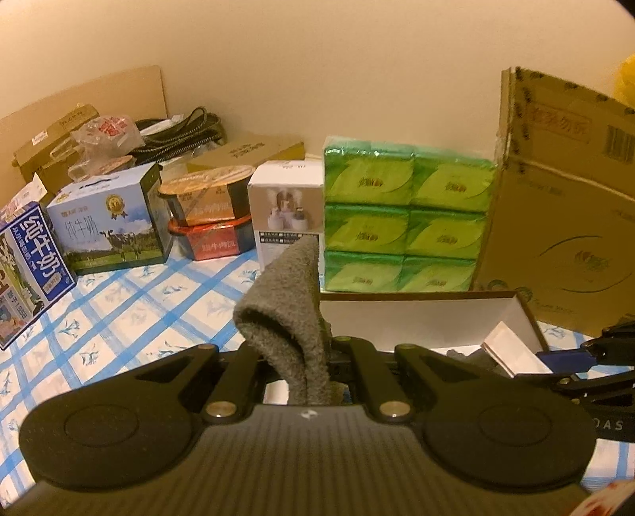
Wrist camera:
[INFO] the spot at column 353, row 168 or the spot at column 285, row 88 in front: The spot at column 353, row 168.
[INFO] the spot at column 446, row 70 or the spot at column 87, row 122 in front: The spot at column 446, row 70.
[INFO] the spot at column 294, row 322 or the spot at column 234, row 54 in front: The spot at column 294, row 322.
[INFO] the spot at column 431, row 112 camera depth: 0.81 metres.
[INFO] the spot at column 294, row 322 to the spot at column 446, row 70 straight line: 0.94 metres.
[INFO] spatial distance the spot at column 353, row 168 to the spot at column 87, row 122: 1.12 metres.
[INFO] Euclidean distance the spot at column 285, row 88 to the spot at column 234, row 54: 0.31 metres.
